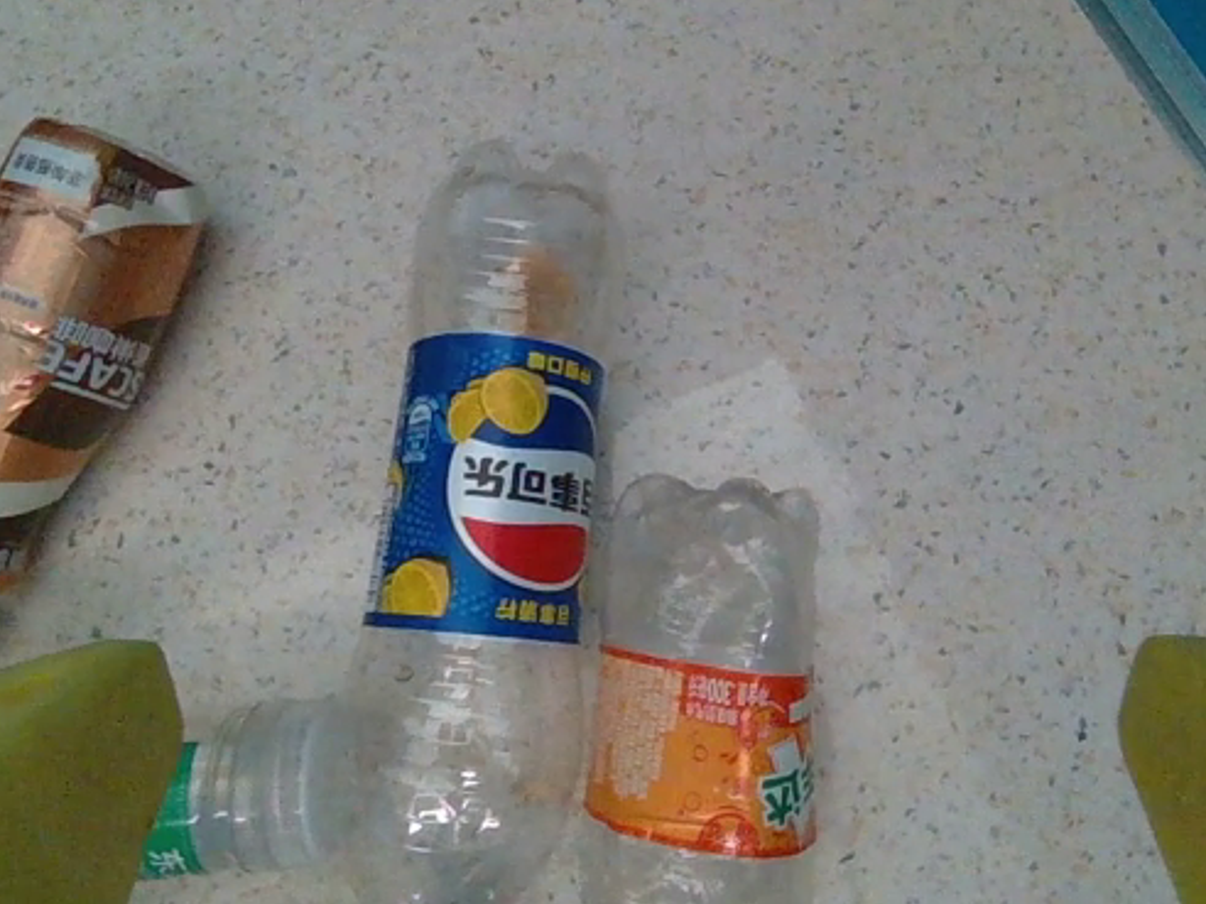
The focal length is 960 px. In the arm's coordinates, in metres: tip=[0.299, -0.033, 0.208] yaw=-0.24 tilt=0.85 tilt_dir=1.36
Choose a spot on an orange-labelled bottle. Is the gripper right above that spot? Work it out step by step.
Orange-labelled bottle: at (702, 714)
Where the gripper would land: (669, 709)
Error right in the image ≈ 0.008 m
Error up in the image ≈ -0.001 m
Image right, in the arm's axes = (cos(yaw), sin(yaw)) = (cos(-0.24), sin(-0.24)) = (0.971, -0.238)
Image up, in the arm's axes = (-sin(yaw), cos(yaw)) = (0.238, 0.971)
Move = error right · image right + error up · image up = 0.008 · (0.971, -0.238) + (-0.001) · (0.238, 0.971) = (0.008, -0.003) m
Target = tip + move = (0.299, -0.033) + (0.008, -0.003) = (0.307, -0.036) m
Length of the move = √(0.008² + (-0.003)²) = 0.009 m
Lined up (within 0.02 m)? 0.009 < 0.02, so yes
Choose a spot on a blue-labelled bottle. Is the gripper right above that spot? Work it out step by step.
Blue-labelled bottle: at (493, 518)
Where the gripper would land: (669, 709)
Error right in the image ≈ -0.043 m
Error up in the image ≈ 0.045 m
Image right, in the arm's axes = (cos(yaw), sin(yaw)) = (cos(-0.24), sin(-0.24)) = (0.971, -0.238)
Image up, in the arm's axes = (-sin(yaw), cos(yaw)) = (0.238, 0.971)
Move = error right · image right + error up · image up = -0.043 · (0.971, -0.238) + 0.045 · (0.238, 0.971) = (-0.031, 0.054) m
Target = tip + move = (0.299, -0.033) + (-0.031, 0.054) = (0.268, 0.021) m
Length of the move = √((-0.031)² + 0.054²) = 0.062 m
Lined up (within 0.02 m)? 0.062 ≥ 0.02, so no
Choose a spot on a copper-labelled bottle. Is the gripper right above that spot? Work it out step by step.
Copper-labelled bottle: at (52, 346)
Where the gripper would land: (669, 709)
Error right in the image ≈ -0.175 m
Error up in the image ≈ 0.097 m
Image right, in the arm's axes = (cos(yaw), sin(yaw)) = (cos(-0.24), sin(-0.24)) = (0.971, -0.238)
Image up, in the arm's axes = (-sin(yaw), cos(yaw)) = (0.238, 0.971)
Move = error right · image right + error up · image up = -0.175 · (0.971, -0.238) + 0.097 · (0.238, 0.971) = (-0.147, 0.136) m
Target = tip + move = (0.299, -0.033) + (-0.147, 0.136) = (0.152, 0.103) m
Length of the move = √((-0.147)² + 0.136²) = 0.200 m
Lined up (within 0.02 m)? 0.200 ≥ 0.02, so no
